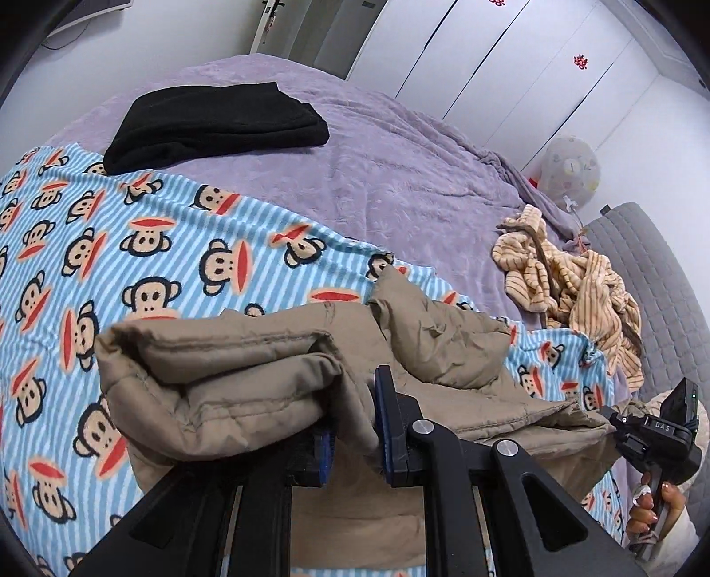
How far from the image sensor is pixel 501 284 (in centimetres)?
56.8

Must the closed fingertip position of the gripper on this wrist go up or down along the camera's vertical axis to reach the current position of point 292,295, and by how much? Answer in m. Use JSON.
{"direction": "up", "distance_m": 0.045}

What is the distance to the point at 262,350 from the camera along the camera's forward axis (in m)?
0.073

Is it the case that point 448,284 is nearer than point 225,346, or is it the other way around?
point 225,346

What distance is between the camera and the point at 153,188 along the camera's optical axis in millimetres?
310

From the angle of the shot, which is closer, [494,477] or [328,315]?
[494,477]

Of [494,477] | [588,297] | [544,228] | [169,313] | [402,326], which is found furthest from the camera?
[544,228]

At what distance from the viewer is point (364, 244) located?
15.73 inches

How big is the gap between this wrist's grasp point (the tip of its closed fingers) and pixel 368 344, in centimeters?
17.6

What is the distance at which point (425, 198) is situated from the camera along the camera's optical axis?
0.611 metres

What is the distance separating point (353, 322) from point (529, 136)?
2094 millimetres

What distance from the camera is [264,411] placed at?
0.214 ft

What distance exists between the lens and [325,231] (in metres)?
0.385

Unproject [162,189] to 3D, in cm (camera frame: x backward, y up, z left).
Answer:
(-31.5, 17.5, 29.9)

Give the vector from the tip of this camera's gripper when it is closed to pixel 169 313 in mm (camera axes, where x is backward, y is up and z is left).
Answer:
(-119, 25, 206)

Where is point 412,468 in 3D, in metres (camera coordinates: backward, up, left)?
(-0.064, -0.045, -0.015)

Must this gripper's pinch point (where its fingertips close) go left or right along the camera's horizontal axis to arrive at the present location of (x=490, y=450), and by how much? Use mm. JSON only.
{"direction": "right", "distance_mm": 42}

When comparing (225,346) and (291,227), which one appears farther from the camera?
(291,227)

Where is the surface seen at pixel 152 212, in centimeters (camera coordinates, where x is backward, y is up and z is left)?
(-29.4, 13.0, 29.1)

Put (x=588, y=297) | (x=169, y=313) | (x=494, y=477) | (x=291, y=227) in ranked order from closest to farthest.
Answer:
(x=494, y=477)
(x=169, y=313)
(x=291, y=227)
(x=588, y=297)

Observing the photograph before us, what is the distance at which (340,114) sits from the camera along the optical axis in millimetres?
682

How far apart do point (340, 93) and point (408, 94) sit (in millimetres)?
1071

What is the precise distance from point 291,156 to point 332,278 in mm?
303

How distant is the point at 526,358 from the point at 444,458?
1.639 ft

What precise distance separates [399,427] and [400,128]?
3.111 ft

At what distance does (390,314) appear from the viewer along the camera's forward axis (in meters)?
0.328

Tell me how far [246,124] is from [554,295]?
31.52 inches
